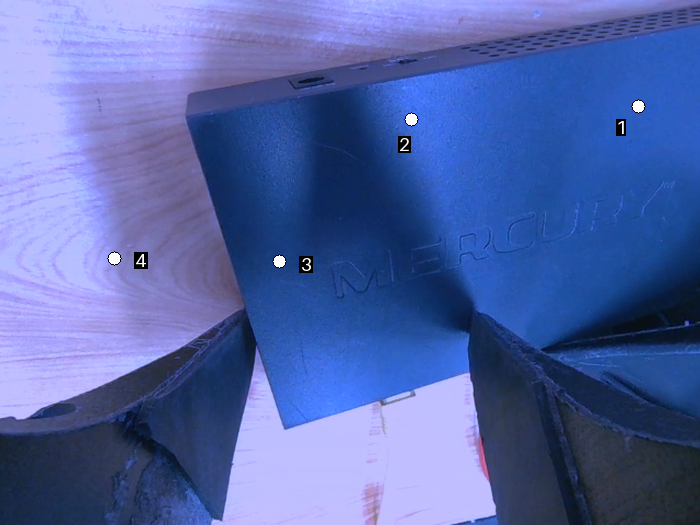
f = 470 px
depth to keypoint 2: 11 centimeters
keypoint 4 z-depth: 13 centimeters
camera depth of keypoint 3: 12 centimeters
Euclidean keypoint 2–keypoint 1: 6 centimeters
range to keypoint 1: 12 centimeters
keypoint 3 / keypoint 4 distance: 5 centimeters
